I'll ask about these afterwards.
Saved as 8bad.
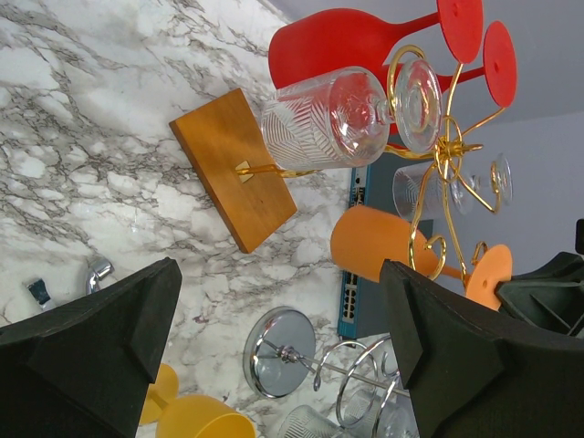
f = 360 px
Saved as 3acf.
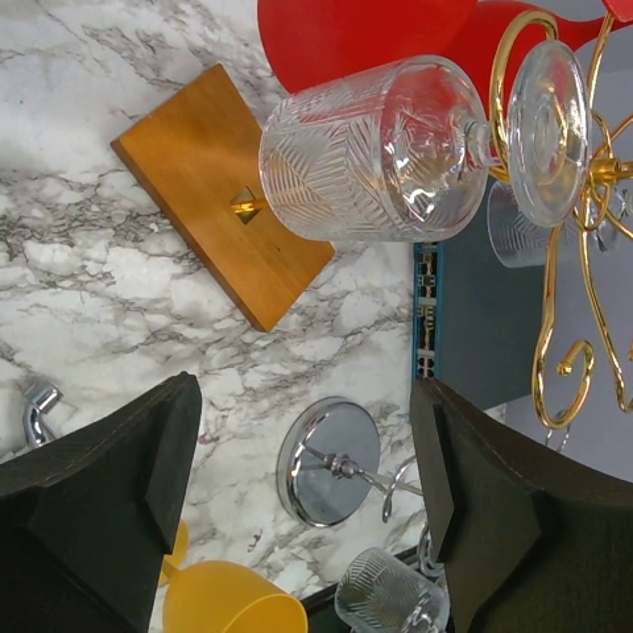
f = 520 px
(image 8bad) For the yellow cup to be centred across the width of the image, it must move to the right.
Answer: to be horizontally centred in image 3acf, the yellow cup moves right.
